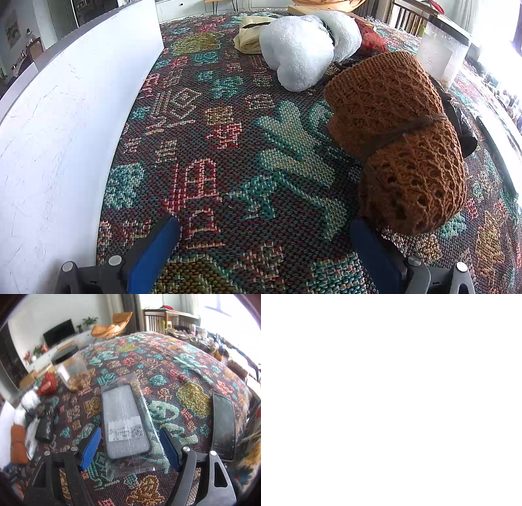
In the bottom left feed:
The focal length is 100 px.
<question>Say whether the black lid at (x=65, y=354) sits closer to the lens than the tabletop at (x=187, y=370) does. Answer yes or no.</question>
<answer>Yes.</answer>
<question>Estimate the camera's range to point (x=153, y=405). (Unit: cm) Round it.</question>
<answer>Maybe 20 cm.</answer>
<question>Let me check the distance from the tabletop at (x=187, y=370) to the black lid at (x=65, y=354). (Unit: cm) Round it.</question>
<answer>Somewhere around 34 cm.</answer>
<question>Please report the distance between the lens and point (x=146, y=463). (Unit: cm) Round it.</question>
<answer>Around 14 cm.</answer>
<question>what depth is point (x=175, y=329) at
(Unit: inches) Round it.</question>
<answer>The depth is 26 in.</answer>
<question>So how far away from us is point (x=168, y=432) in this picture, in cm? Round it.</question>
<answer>10 cm.</answer>
